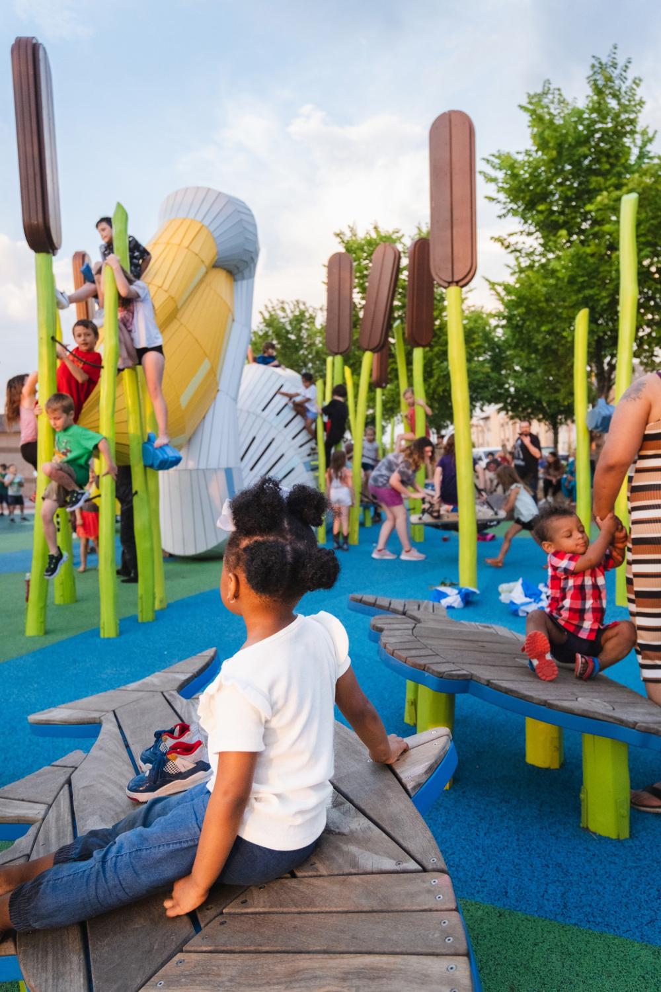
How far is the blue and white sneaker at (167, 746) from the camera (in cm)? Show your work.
Edges: (139, 757), (199, 734)
True span across the line of sight ≈ 18.5 cm
Span in pixels = √((199 − 139)² + (757 − 734)²) = 64 px
Focal length ≈ 710 px
Depth = focal length × true span / span in pixels = 710 × 18.5 / 64 = 205.2 cm
